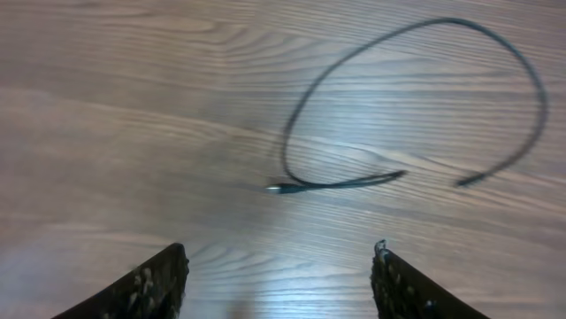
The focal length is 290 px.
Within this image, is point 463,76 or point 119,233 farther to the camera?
point 119,233

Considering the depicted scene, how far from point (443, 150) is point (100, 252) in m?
0.473

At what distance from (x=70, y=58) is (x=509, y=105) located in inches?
22.09

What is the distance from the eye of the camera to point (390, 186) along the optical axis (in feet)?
1.213

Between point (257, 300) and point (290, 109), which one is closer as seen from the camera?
point (290, 109)

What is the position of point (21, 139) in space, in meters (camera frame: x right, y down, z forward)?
(-0.345, -0.027, 0.375)

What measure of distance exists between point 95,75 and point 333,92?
0.306 meters

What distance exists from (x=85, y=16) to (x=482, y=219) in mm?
572

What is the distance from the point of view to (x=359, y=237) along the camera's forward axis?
0.377 metres

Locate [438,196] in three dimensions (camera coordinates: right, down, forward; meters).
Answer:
(0.200, 0.047, 0.370)

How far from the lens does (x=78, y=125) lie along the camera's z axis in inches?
14.61

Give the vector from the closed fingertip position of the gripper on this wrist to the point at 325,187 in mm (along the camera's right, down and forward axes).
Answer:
(54, 2, 276)

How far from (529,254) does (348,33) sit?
1.222 ft

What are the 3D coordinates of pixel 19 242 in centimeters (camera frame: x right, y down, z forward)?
(-36.0, 11.2, 38.7)

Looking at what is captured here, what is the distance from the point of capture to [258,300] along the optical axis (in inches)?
15.26

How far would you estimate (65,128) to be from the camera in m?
0.372

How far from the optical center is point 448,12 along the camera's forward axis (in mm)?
350

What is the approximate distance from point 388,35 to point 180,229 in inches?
14.28

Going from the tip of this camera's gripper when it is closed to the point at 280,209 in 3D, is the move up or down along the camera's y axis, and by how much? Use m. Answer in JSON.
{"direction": "down", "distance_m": 0.031}

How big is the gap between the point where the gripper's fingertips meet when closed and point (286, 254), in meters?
0.300

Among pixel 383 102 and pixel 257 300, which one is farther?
pixel 257 300

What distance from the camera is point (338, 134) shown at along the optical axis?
0.365 meters

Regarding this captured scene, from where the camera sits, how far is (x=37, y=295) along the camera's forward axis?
394 mm

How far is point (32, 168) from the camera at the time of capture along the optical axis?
377mm

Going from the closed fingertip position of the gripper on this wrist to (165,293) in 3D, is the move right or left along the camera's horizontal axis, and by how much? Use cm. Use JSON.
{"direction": "left", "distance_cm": 3.2}
